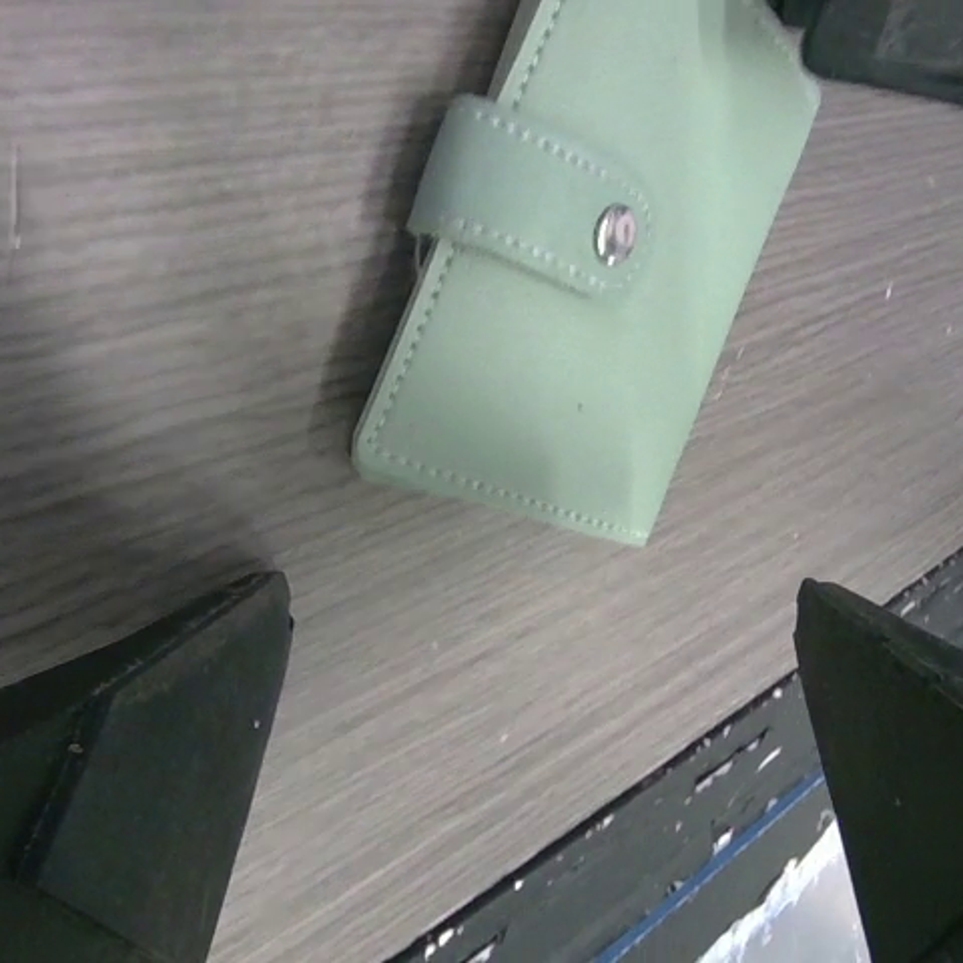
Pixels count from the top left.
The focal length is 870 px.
Operator check: the sage-green folding card holder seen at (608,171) left or right of TCP?
Right.
Depth of the strap from the viewer?
13.7 centimetres.
How far do the fingertips need to slide left or right to match up with the strap?
Left by 0.1 centimetres.
What is the forward (approach-axis) distance from the jaw tips to the sage-green folding card holder?
5.0 centimetres.
